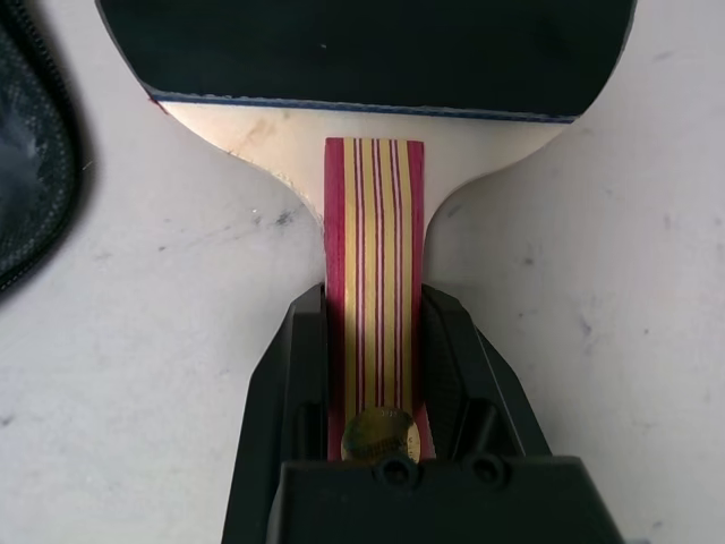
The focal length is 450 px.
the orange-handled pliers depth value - Not in frame.
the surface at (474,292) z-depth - 154 mm.
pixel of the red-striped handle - (374,319)
